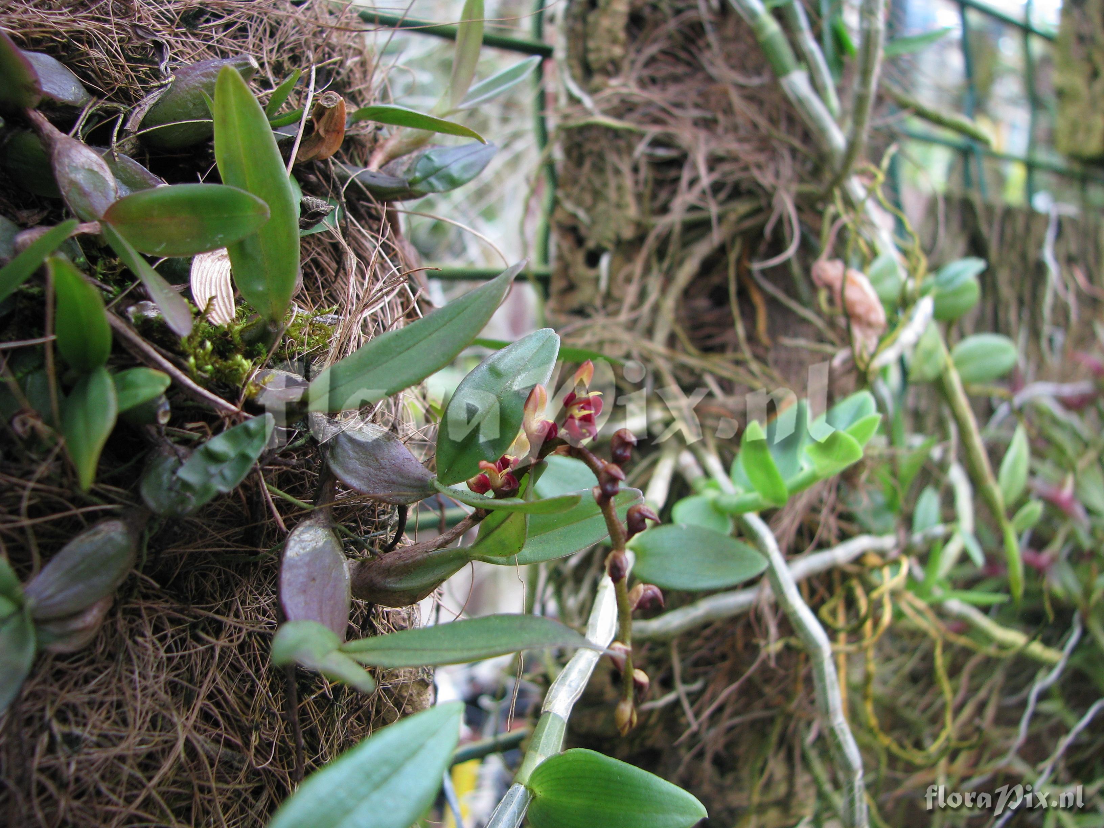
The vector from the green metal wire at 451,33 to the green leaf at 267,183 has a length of 19 cm.
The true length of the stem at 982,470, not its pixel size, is 11 cm.
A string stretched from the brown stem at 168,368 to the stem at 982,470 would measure 30 cm.
